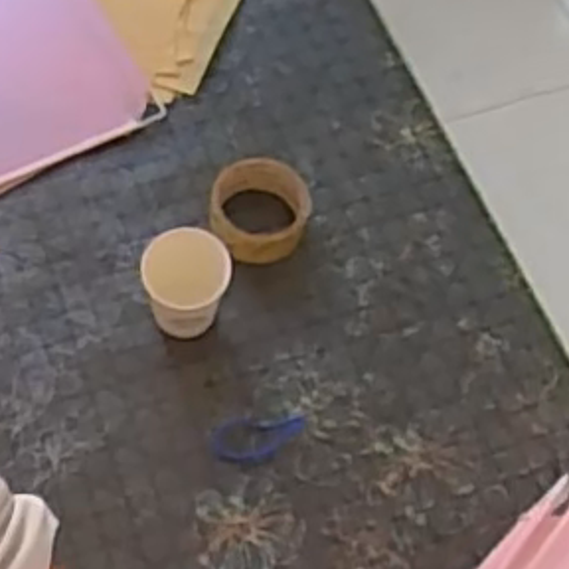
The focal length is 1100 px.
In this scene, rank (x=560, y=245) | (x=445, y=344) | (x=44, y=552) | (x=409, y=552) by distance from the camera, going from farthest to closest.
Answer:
(x=560, y=245) > (x=445, y=344) > (x=409, y=552) > (x=44, y=552)

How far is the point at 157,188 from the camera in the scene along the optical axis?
3.375 feet

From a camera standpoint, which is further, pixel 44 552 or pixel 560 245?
pixel 560 245

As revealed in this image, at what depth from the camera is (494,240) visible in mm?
1051

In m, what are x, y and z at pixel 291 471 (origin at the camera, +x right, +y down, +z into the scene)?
(0.005, 0.155, 0.918)

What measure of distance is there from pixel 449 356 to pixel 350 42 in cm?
36.0

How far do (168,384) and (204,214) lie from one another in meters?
0.175

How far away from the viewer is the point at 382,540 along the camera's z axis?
905mm

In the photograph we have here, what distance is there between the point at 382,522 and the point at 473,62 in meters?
0.998

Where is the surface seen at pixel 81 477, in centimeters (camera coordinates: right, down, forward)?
(-16.6, 15.8, 89.3)

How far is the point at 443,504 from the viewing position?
930 millimetres

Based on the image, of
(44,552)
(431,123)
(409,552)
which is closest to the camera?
(44,552)

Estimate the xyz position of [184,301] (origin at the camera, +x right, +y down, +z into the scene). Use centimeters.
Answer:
(-8.2, 1.4, 90.2)

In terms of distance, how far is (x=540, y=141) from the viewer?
168.3cm

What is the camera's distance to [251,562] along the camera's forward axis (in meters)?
0.878

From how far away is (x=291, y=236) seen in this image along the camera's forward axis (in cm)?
99.8

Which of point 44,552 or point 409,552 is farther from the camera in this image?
point 409,552

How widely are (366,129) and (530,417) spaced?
0.326 metres

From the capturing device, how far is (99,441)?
0.901 metres

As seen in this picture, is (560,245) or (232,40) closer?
(232,40)

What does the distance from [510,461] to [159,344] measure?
31.5cm

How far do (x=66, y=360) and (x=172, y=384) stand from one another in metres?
0.097

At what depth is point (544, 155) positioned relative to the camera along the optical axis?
1672mm
